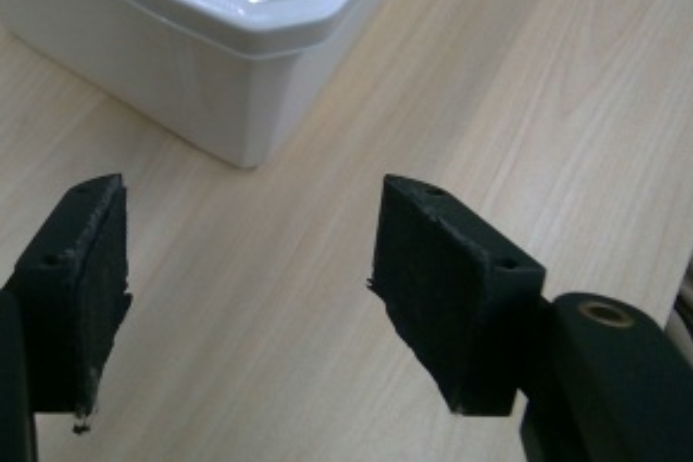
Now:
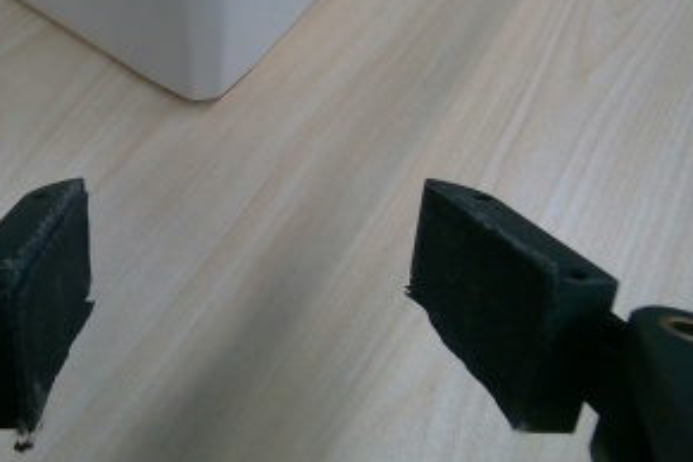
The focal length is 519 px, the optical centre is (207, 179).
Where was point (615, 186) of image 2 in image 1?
[584, 218]
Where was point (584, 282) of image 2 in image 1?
on the gripper
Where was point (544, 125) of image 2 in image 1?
[529, 166]
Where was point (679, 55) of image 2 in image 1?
[647, 91]
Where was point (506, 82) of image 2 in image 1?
[499, 127]
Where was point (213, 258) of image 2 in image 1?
[269, 300]
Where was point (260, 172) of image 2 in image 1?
[300, 225]
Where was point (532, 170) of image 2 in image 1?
[518, 208]
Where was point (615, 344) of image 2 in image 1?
on the gripper
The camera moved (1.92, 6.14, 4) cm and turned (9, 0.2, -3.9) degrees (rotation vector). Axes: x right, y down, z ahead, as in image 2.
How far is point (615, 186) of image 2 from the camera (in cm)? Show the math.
Same point in image 1: (584, 218)
Lens distortion: small
Without the rotation = (584, 218) rotated by (-9, -0.2, 3.9) degrees = (586, 328)
Shift in y = 328 − 186 = 142 px
Pixels from centre = 328 − 179 = 149 px
Depth = (focal length × move down − pixels from centre × move ahead) ÷ shift = (519 × 6.14 − 149 × 4) ÷ 142 = (3186.66 − 596) ÷ 142 = 2590.66 ÷ 142 = 18.2 cm
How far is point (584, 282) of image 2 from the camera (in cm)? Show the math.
Same point in image 1: it moves with the camera, so can't triangulate
Depth by eye ≈ 6.8 cm
